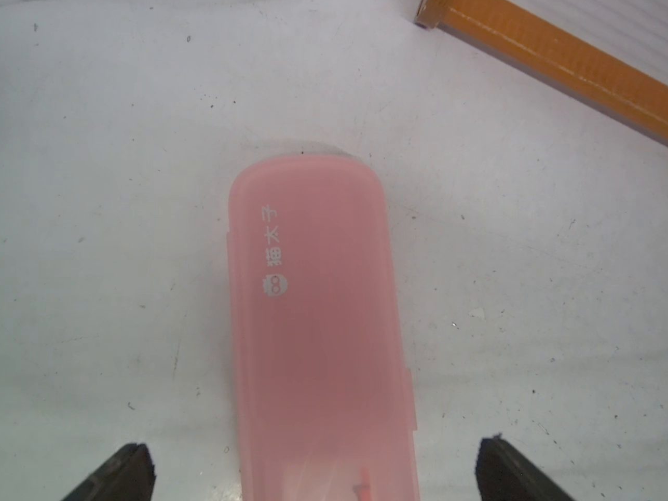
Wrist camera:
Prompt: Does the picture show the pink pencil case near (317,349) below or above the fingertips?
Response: above

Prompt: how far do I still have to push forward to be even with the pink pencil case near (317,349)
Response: 0.06 meters

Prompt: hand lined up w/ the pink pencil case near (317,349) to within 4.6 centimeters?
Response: yes

